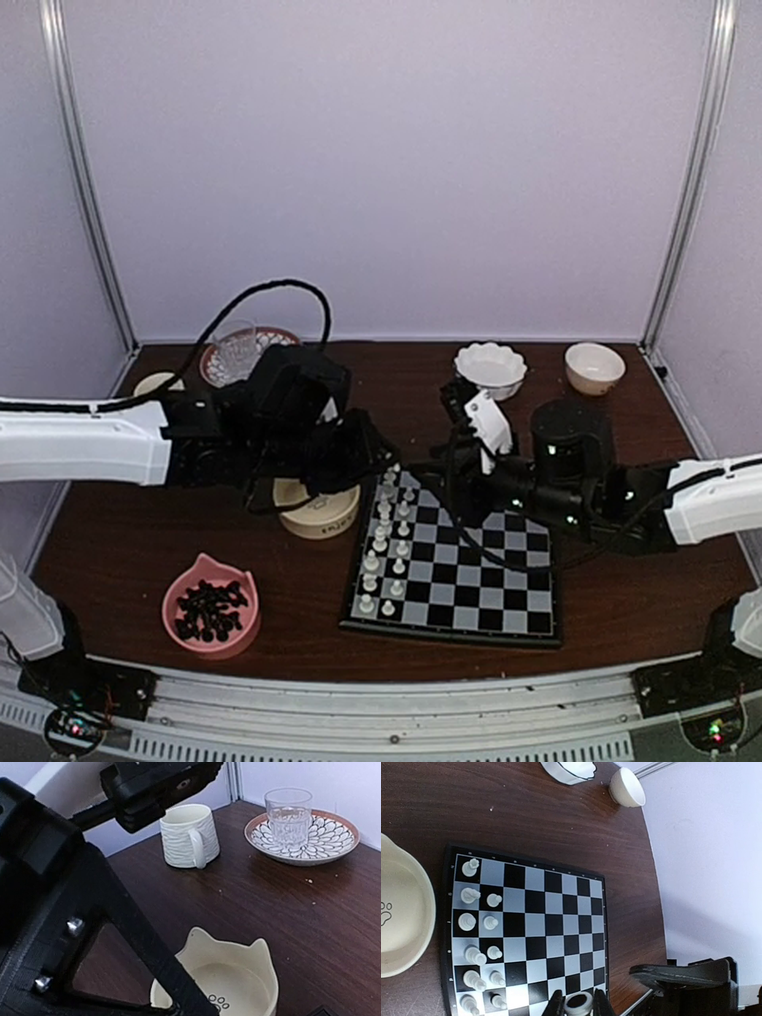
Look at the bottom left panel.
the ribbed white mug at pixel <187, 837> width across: 9.5 cm.
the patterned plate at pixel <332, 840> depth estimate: 56.1 cm.
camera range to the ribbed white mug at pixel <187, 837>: 51.5 cm.
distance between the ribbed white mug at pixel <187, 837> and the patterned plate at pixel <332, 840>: 26.4 cm.
